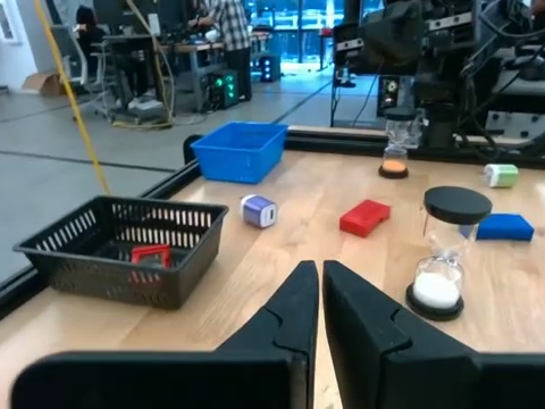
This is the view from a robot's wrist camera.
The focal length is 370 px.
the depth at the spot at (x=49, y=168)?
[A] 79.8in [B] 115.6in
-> B
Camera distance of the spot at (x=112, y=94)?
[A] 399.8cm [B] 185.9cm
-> A
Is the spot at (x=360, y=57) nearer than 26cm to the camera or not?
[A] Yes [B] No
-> B
